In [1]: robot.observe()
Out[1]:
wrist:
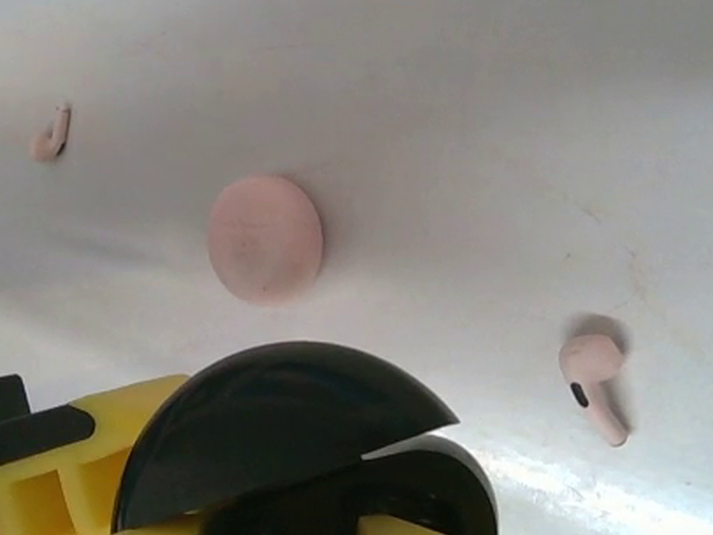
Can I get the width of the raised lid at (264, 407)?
1.8 centimetres
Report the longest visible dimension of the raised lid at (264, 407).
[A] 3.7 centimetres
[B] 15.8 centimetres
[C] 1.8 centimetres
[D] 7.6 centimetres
A
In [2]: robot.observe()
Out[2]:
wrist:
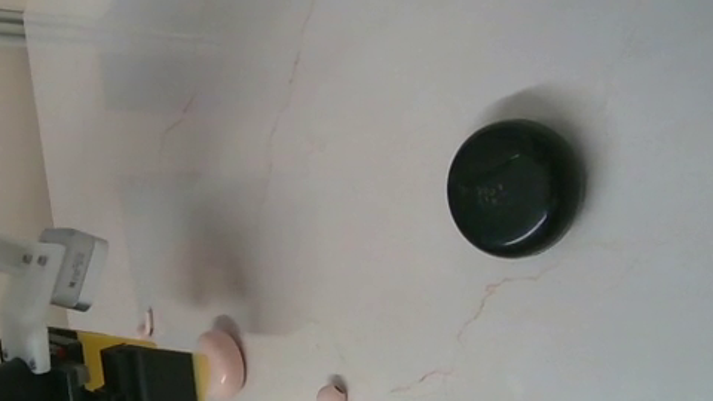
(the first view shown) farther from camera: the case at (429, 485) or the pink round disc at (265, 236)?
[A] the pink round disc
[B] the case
A
